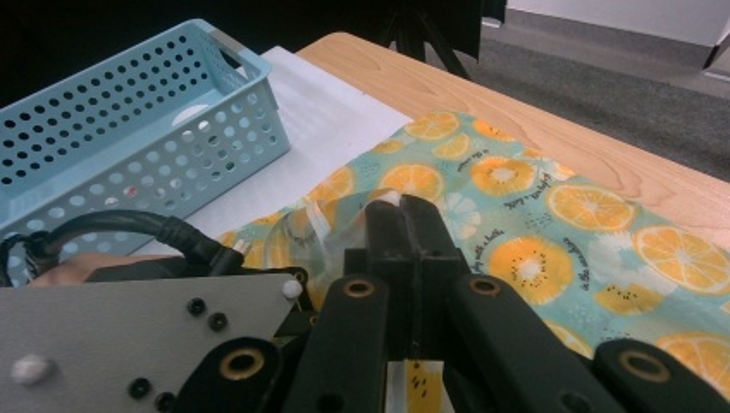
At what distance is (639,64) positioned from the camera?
128.8cm

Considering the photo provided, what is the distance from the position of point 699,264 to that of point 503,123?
7.48 inches

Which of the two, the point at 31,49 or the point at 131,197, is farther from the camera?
the point at 31,49

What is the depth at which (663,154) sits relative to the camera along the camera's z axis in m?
1.035

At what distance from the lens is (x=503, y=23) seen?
1.653 meters

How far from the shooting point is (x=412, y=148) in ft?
1.041

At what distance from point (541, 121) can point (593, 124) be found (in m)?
1.008

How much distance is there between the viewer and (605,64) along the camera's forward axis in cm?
132.9

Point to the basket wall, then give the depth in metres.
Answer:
(171, 147), 0.286 metres

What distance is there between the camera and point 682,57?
1.220 meters

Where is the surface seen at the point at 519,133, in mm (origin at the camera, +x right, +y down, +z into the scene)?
(142, -67, 339)

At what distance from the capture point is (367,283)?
75mm

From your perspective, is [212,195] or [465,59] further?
[465,59]

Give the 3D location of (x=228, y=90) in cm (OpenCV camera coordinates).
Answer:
(-16.3, -14.1, 44.9)

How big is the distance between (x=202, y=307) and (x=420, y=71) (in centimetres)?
40.8

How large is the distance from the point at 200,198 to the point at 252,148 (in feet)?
0.206

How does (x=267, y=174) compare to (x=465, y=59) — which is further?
(x=465, y=59)

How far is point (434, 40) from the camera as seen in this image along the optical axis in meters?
1.324
